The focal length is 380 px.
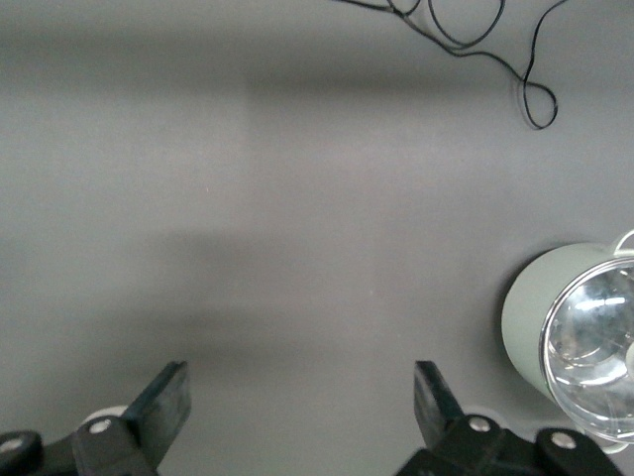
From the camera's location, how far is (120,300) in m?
0.633

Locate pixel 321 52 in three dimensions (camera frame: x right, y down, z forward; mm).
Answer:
(3, -287, 585)

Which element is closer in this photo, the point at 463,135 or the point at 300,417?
the point at 463,135

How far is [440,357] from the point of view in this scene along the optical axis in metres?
0.632

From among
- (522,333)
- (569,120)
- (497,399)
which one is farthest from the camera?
(497,399)

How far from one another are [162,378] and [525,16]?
68.6 cm

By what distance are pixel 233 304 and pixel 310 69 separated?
392mm

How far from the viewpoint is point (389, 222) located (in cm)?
61.0

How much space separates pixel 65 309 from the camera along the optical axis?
63.7 cm

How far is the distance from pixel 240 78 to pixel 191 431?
590 millimetres

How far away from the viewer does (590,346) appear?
0.581 metres

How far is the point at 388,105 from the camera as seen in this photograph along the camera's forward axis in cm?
59.1

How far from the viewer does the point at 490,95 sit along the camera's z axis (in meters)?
0.586

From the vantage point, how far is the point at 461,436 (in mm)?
107

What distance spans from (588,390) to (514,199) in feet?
0.998

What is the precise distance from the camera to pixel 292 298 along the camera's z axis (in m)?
0.626

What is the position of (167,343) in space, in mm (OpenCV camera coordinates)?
(-254, 174, 639)

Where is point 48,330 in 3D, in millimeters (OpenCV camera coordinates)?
(-459, 154, 641)

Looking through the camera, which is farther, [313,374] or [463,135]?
[313,374]

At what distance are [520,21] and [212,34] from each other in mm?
469

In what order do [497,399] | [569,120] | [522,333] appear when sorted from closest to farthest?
[522,333], [569,120], [497,399]

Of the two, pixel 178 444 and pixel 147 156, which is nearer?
pixel 147 156
